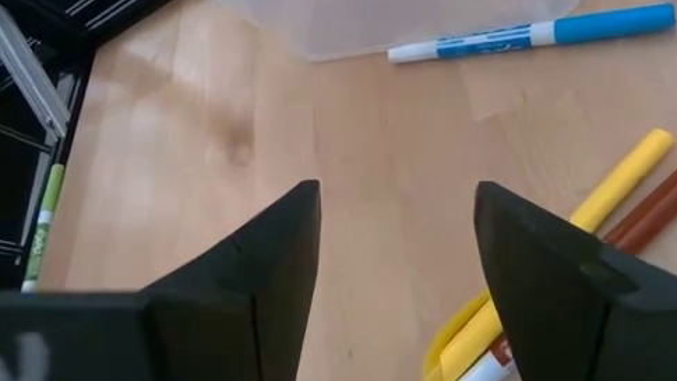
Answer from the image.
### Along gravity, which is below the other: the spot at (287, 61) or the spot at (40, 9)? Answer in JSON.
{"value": "spot at (287, 61)"}

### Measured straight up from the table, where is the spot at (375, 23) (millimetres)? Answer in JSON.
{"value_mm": 28}

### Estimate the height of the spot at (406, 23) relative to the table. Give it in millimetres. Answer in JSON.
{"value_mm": 22}

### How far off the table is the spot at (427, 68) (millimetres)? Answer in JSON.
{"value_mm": 0}

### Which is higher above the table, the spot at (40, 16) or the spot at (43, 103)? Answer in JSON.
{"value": "spot at (40, 16)"}

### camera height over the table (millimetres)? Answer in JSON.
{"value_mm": 198}

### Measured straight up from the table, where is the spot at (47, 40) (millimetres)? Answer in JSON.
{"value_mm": 42}

